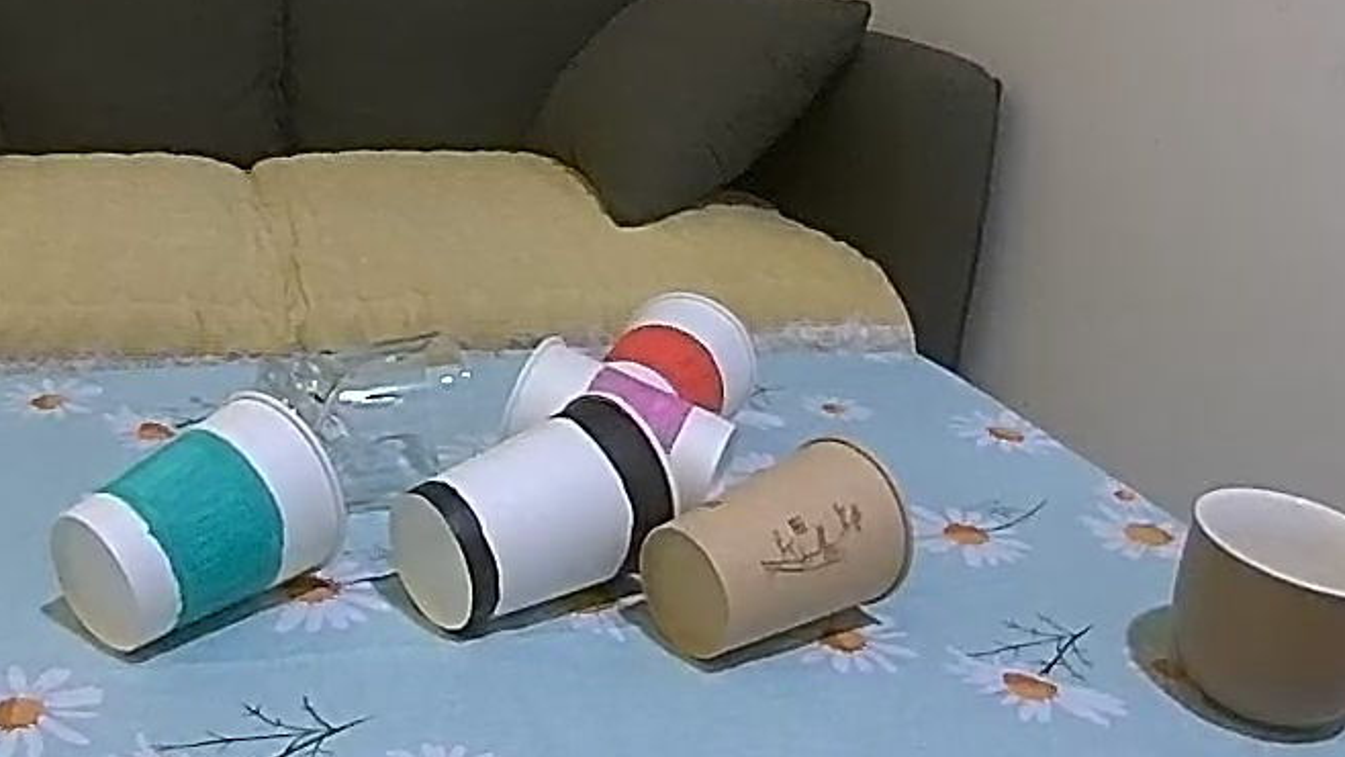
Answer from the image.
Q1. Is the teal-sleeved cup narrow enough to fit between the fingers when they open to 10 cm? Format: JSON
A1. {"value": true}

Q2. Identify the direction, left or right, in which the teal-sleeved cup must move to be horizontally centred in the picture. Format: JSON
A2. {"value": "right"}

